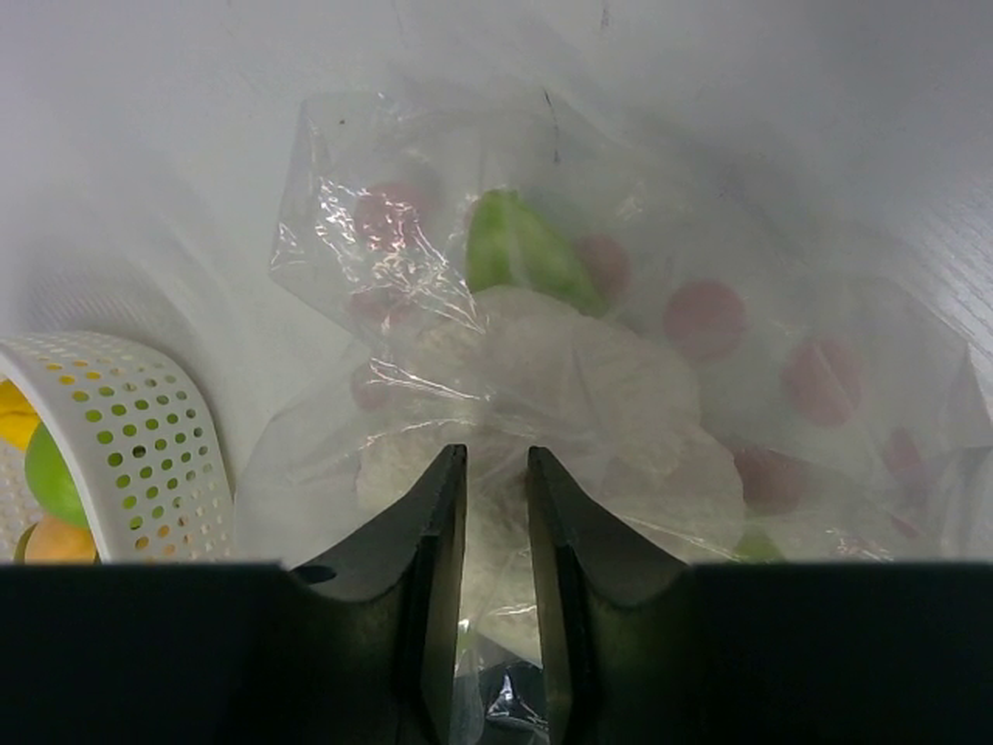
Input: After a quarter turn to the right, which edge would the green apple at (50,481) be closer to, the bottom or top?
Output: Top.
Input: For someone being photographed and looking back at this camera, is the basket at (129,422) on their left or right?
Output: Right.
